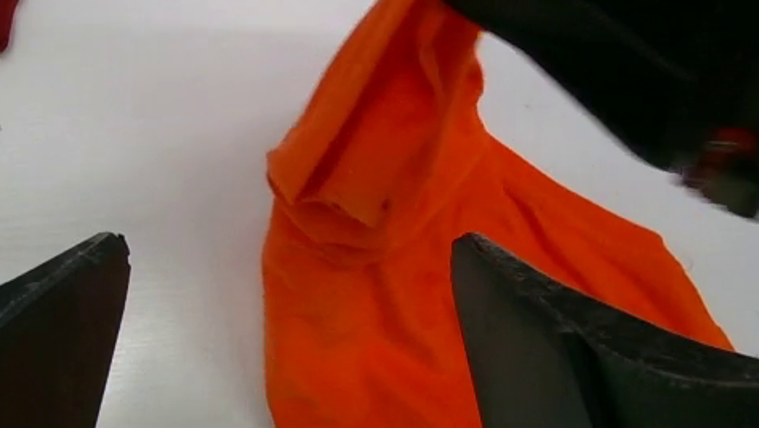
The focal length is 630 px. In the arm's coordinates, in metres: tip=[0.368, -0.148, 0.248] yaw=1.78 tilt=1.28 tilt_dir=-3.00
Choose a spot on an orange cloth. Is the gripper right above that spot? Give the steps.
Orange cloth: pixel (359, 342)
Going straight down, the gripper lands at: (211, 353)
Offset right in the image ~ 0.084 m
Offset up in the image ~ 0.007 m
Image right, in the arm's axes = (cos(yaw), sin(yaw)) = (cos(1.78), sin(1.78)) = (-0.208, 0.978)
Image up, in the arm's axes = (-sin(yaw), cos(yaw)) = (-0.978, -0.208)
Move = offset right * image right + offset up * image up = 0.084 * (-0.208, 0.978) + 0.007 * (-0.978, -0.208) = (-0.024, 0.081) m
Goal = tip + move = (0.368, -0.148) + (-0.024, 0.081) = (0.344, -0.067) m
Distance to move = sqrt((-0.024)**2 + 0.081**2) = 0.084 m
Lined up (within 0.02 m)? 0.084 >= 0.02, so no
